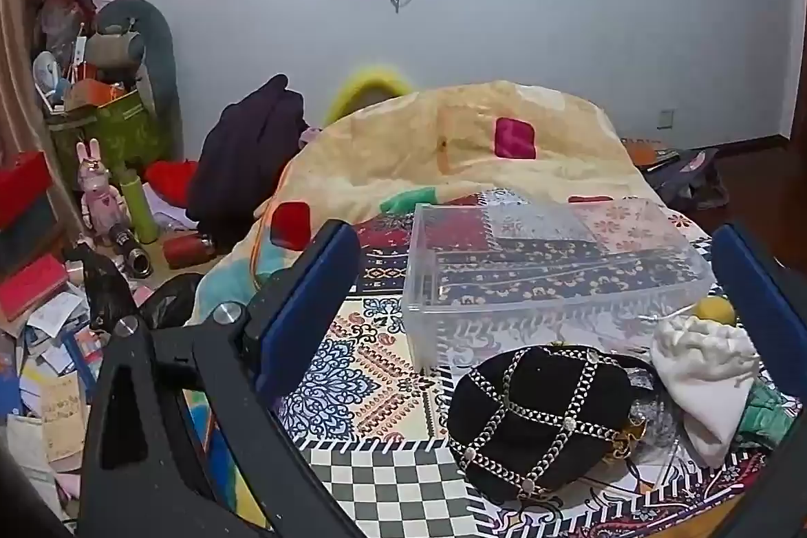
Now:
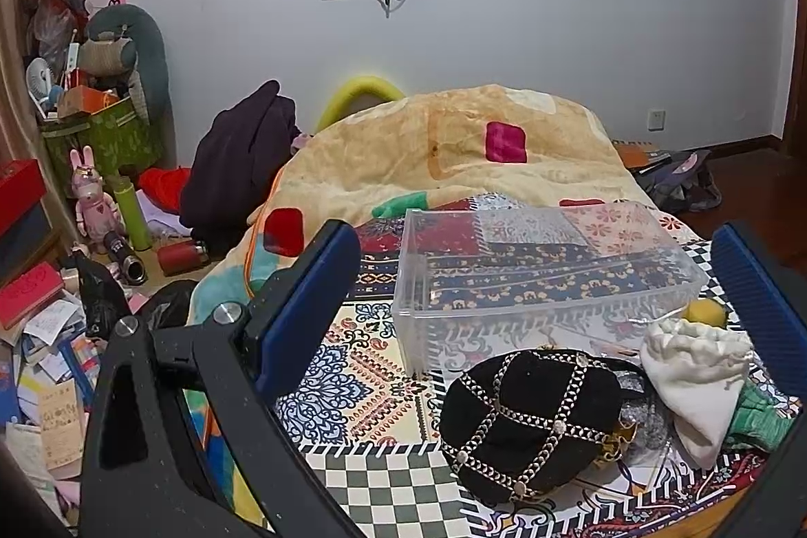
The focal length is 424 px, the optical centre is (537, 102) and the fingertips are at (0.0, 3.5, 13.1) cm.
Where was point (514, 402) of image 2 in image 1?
[524, 398]
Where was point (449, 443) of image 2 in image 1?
[457, 439]
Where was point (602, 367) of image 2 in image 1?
[612, 363]
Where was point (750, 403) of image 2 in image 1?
[759, 401]
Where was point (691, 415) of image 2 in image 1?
[701, 413]
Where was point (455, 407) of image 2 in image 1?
[464, 403]
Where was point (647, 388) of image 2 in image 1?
[656, 385]
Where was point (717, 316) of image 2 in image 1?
[726, 314]
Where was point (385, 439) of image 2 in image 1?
[392, 435]
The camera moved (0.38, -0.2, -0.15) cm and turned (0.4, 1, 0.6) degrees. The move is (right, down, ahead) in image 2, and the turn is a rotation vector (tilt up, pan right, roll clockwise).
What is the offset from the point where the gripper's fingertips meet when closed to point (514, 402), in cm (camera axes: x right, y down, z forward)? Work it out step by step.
Same point in image 1: (524, 398)
Lens distortion: too large to triangulate
Estimated depth ≈ 20.8 cm
Right of the camera ≈ -1.3 cm
Down from the camera ≈ 18.0 cm
Offset = (right, down, depth) - fingertips = (-1.3, 18.0, 20.8) - (0.0, 3.5, 13.1) = (-1.3, 14.5, 7.7) cm
Would the fingertips close on that exact spot? no
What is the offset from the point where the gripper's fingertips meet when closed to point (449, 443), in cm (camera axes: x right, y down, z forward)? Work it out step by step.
Same point in image 1: (457, 439)
Lens distortion: too large to triangulate
Estimated depth ≈ 20.2 cm
Right of the camera ≈ -5.6 cm
Down from the camera ≈ 21.8 cm
Offset = (right, down, depth) - fingertips = (-5.6, 21.8, 20.2) - (0.0, 3.5, 13.1) = (-5.6, 18.3, 7.1) cm
Would the fingertips close on that exact spot? no
